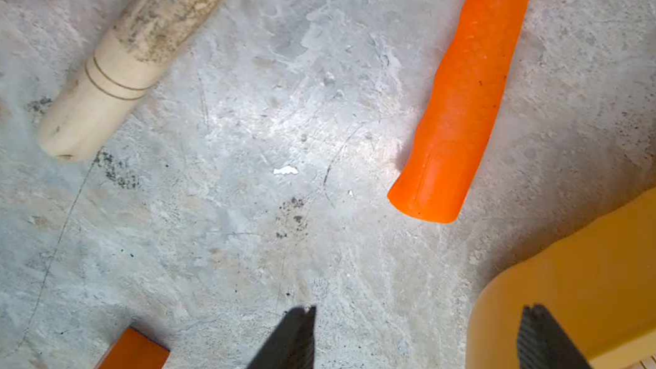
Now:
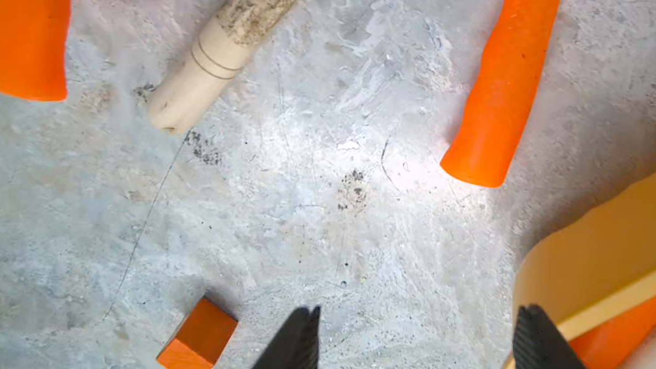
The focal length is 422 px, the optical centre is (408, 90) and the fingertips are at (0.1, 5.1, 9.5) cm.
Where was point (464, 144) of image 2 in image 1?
[413, 177]
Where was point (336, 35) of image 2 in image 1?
[266, 48]
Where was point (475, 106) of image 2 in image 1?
[426, 137]
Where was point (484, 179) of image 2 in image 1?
[436, 215]
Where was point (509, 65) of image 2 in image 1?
[464, 94]
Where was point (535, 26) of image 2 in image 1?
[495, 49]
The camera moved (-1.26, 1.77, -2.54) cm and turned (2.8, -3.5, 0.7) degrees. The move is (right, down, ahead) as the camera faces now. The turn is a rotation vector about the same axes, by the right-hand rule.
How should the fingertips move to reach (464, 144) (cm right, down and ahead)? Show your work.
Match in image 1: (413, 177)
Lens distortion: small
Without the rotation = (413, 177) rotated by (-2.8, 3.5, -0.7) degrees = (440, 199)
Disparity in y = 199 − 144 = 55 px
Pixels from centre = 199 − 90 = 109 px
Depth = (focal length × move down − pixels from centre × move ahead) ÷ disparity = (422 × 1.77 − 109 × (-2.54)) ÷ 55 = (746.94 − (-276.86)) ÷ 55 = 1023.8 ÷ 55 = 18.6 cm
Right of the camera ≈ 2.5 cm
Down from the camera ≈ 2.2 cm
From the fingertips = (right, down, depth) − fingertips = (2.5, 2.2, 18.6) − (0.1, 5.1, 9.5) = (2.4, -2.9, 9.1) cm
Would the fingertips close on that exact spot? no
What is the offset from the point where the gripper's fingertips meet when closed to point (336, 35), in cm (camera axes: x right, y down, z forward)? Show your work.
Match in image 1: (266, 48)
Lens distortion: small
Without the rotation = (266, 48) rotated by (-2.8, 3.5, -0.7) degrees = (294, 71)
Disparity in x = 294 − 336 = -42 px
Pixels from centre = 294 − 408 = -114 px
Depth = (focal length × move right − pixels from centre × move ahead) ÷ disparity = (422 × (-1.26) − (-114) × (-2.54)) ÷ (-42) = (-531.72 − 289.56) ÷ (-42) = -821.28 ÷ (-42) = 19.6 cm
Right of the camera ≈ -3.3 cm
Down from the camera ≈ -2.4 cm
From the fingertips = (right, down, depth) − fingertips = (-3.3, -2.4, 19.6) − (0.1, 5.1, 9.5) = (-3.4, -7.5, 10.1) cm
Would the fingertips close on that exact spot? no
